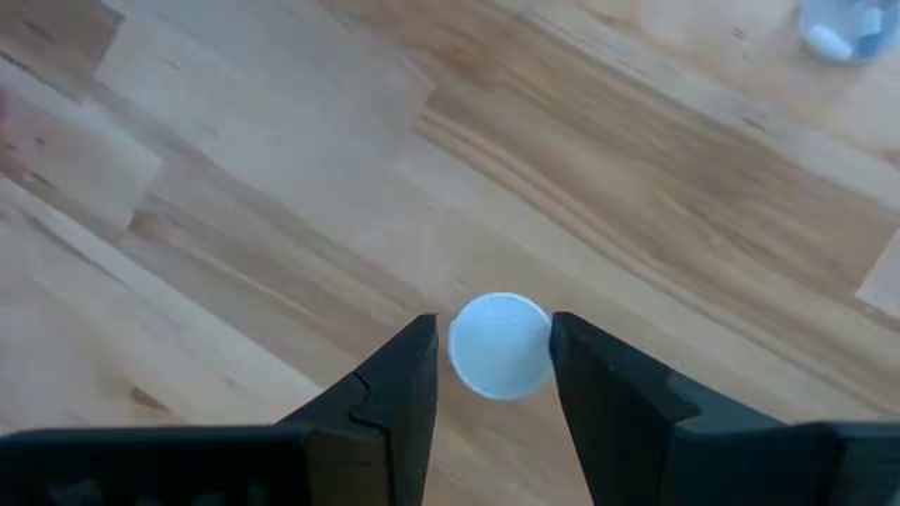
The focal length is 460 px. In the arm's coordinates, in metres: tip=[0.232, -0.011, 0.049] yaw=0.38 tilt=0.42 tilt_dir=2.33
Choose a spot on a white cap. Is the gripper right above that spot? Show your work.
White cap: pixel (501, 363)
Spot straight below the gripper: (504, 329)
Error right in the image ≈ -0.001 m
Error up in the image ≈ -0.008 m
Image right, in the arm's axes = (cos(yaw), sin(yaw)) = (cos(0.38), sin(0.38)) = (0.929, 0.371)
Image up, in the arm's axes = (-sin(yaw), cos(yaw)) = (-0.371, 0.929)
Move = error right × image right + error up × image up = -0.001 × (0.929, 0.371) + (-0.008) × (-0.371, 0.929) = (0.002, -0.008) m
Target = tip + move = (0.232, -0.011) + (0.002, -0.008) = (0.234, -0.019) m
Distance to move = √(0.002² + (-0.008)²) = 0.008 m
Lined up (within 0.02 m)? 0.008 < 0.02, so yes
